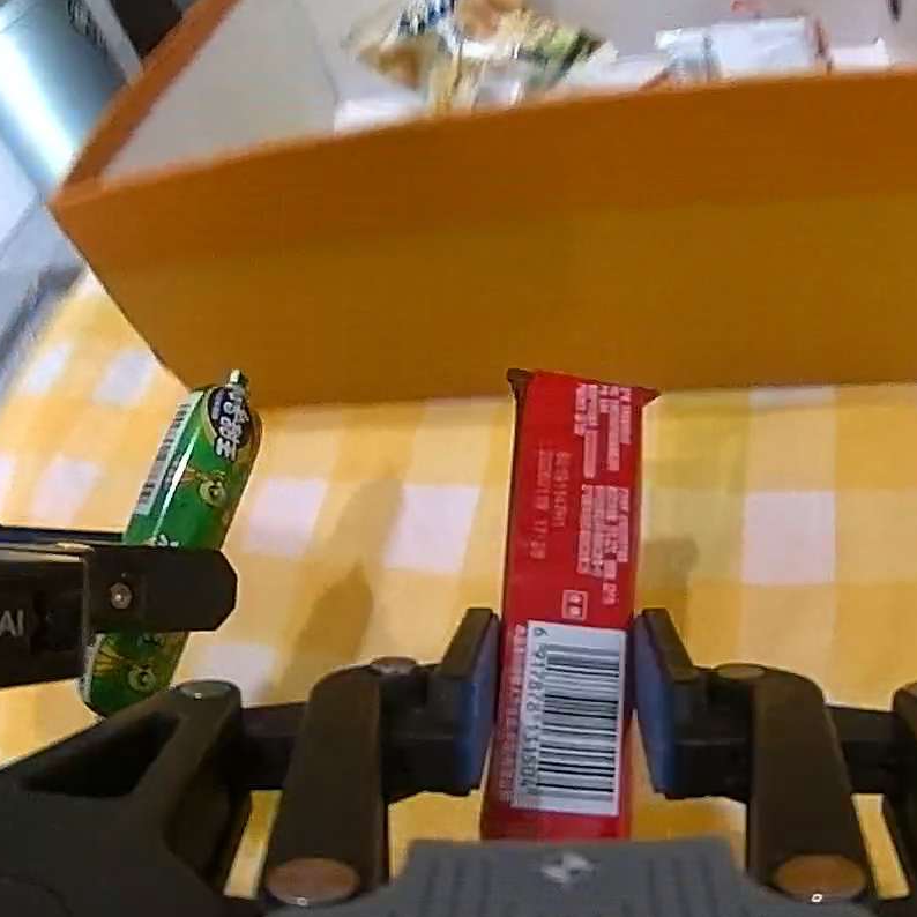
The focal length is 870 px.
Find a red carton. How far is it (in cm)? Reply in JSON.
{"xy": [559, 781], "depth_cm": 12.7}
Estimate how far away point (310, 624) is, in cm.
25.9
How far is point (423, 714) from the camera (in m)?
0.098
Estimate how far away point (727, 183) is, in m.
0.211
